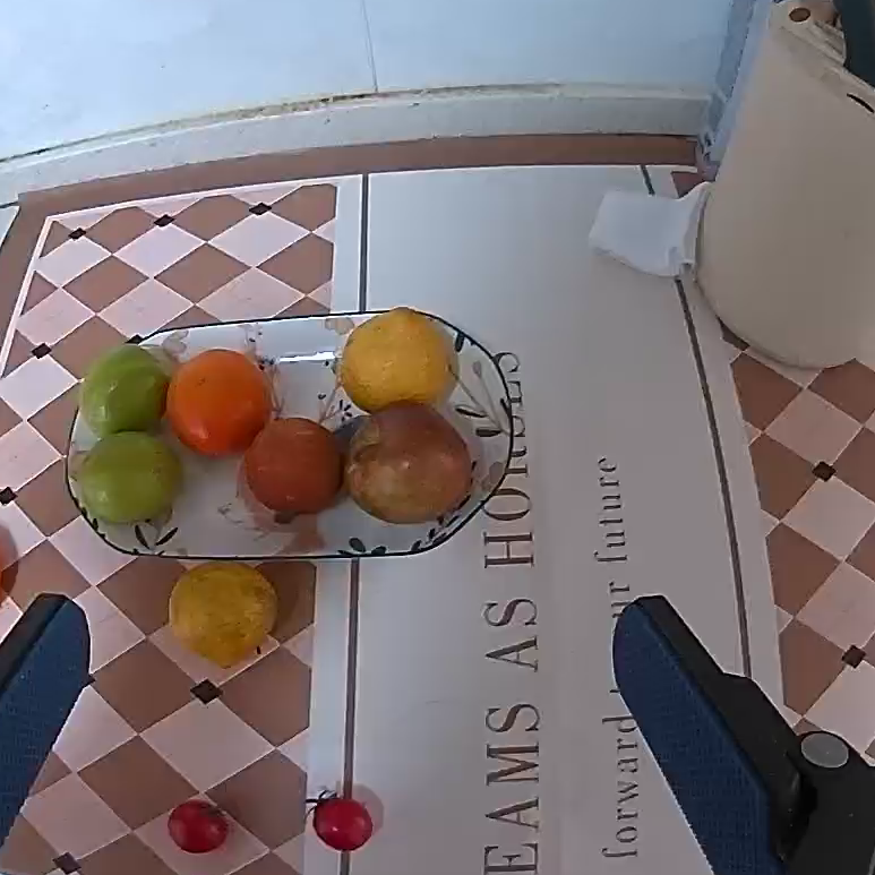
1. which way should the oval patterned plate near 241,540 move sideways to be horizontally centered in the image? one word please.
right
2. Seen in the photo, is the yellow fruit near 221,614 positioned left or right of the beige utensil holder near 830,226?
left
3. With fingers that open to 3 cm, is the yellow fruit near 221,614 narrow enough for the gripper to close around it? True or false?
false
